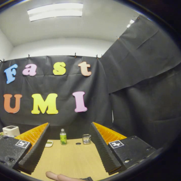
- From where the camera stands, is the small bottle at (62, 137) or the spot at (75, 133) closer?
= small bottle at (62, 137)
- Camera-to-spot at (115, 92) range? Answer in centimeters. Digits only.
= 109.2
- Find the real distance, not the image one, between the small bottle at (62, 137) and the spot at (69, 80). Answer in centimeters. Digits only.
= 87.3
- Is the spot at (88, 39) in front of the spot at (14, 120), as seen from the camera? True or false?
= False
